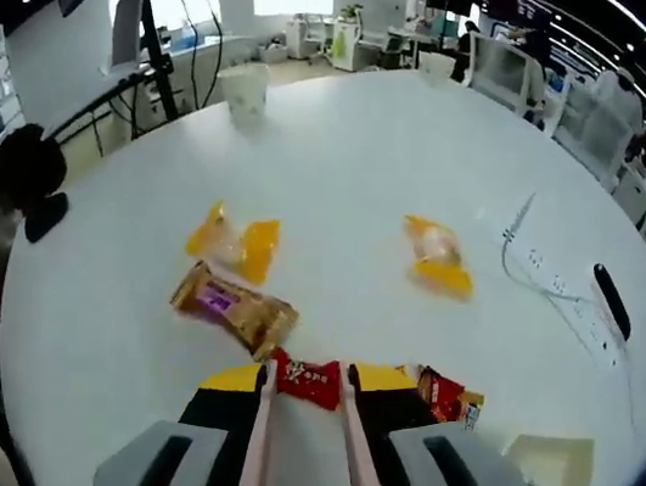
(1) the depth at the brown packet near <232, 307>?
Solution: 15.5 cm
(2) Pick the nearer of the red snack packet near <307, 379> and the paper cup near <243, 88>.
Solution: the red snack packet
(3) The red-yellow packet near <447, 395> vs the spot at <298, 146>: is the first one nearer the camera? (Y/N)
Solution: Y
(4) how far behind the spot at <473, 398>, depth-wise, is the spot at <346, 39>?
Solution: 259.9 cm
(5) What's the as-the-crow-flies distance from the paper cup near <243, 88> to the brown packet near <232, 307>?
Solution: 29.6 cm
